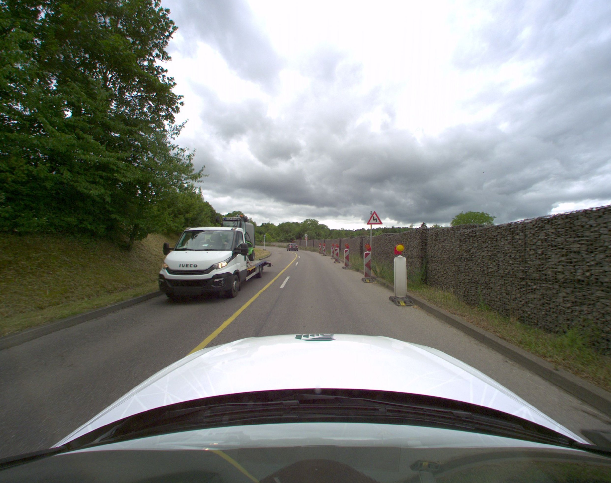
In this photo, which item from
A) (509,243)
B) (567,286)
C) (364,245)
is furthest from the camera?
(364,245)

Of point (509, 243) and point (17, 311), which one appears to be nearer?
point (509, 243)

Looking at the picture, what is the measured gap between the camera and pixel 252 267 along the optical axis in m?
9.43

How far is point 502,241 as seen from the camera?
4.61m

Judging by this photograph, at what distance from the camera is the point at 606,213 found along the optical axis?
2.96 meters

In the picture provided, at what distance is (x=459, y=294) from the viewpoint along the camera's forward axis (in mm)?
5890

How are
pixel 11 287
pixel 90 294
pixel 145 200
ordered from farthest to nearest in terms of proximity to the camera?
pixel 145 200 → pixel 90 294 → pixel 11 287

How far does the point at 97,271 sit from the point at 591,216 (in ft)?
38.6

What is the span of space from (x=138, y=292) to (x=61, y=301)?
1673mm

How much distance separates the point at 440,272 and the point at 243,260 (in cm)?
630

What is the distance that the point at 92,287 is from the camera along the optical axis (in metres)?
7.28

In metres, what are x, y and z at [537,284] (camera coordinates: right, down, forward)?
(3.86, 0.71, 3.86)

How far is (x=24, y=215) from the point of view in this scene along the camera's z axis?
23.2 feet

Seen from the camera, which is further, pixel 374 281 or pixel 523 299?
pixel 374 281

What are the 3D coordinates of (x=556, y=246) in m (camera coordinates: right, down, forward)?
(3.85, 0.08, 3.56)

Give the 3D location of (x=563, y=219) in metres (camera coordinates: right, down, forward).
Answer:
(3.87, -0.32, 3.47)

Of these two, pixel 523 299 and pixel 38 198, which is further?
pixel 38 198

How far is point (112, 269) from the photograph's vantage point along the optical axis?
28.2 feet

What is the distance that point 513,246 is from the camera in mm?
4319

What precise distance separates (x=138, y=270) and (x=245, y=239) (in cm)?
462

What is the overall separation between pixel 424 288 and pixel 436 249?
127 centimetres

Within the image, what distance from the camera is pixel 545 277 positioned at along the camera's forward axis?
3715mm

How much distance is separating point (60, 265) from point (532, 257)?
1146cm
